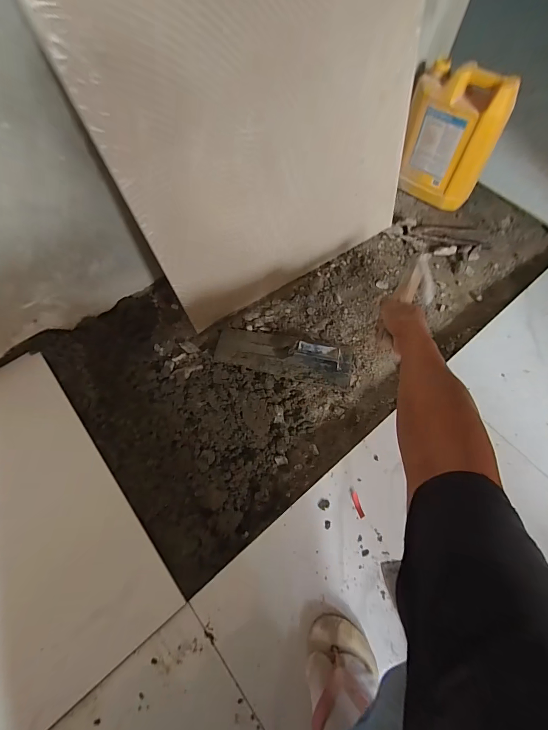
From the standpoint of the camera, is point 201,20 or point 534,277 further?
point 534,277

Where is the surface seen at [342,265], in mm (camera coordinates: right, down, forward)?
(182, -264, 860)

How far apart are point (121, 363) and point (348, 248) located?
64.0cm

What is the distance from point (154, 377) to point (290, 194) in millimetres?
474

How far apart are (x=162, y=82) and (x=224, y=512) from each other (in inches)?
26.09

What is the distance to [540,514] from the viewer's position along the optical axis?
0.565 meters

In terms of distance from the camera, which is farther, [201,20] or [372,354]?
[372,354]

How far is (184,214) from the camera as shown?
578 millimetres

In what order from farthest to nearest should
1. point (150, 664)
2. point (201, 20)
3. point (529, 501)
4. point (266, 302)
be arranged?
point (266, 302) → point (529, 501) → point (150, 664) → point (201, 20)

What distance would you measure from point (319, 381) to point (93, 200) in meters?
0.527

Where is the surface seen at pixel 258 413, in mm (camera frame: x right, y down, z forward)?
(-29, 95, 634)

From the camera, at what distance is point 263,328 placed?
76.5 cm

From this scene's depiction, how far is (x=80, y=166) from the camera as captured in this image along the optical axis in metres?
0.484

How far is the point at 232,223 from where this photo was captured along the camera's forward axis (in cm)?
64.0

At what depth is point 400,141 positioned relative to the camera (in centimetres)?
72.3

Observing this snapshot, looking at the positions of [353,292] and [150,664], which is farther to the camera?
[353,292]

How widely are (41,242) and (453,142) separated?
3.140 ft

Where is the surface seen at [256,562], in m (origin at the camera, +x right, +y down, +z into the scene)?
(-0.029, 0.327, 0.536)

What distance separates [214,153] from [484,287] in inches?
28.81

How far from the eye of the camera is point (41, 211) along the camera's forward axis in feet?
1.635

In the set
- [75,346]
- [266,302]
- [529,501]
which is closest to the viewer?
[529,501]

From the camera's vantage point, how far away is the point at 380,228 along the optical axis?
89.1 cm

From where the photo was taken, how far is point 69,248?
572mm
